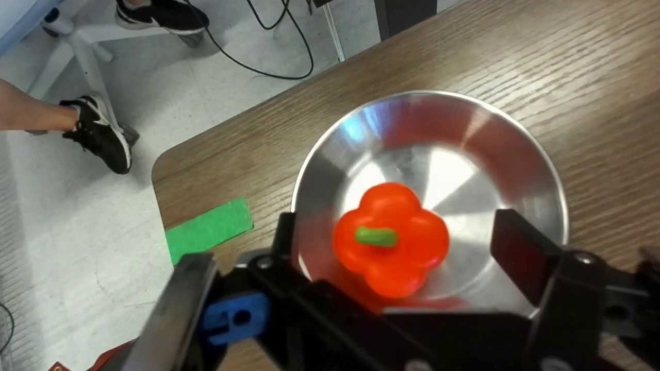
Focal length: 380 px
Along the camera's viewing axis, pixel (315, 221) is 21.4 cm out.
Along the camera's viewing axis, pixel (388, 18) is 54.0 cm out.
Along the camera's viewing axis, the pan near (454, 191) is 21.5 cm out.
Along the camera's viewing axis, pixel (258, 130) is 25.4 cm out.
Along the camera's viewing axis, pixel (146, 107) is 106.7 cm out.
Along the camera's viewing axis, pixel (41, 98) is 105.7 cm out.
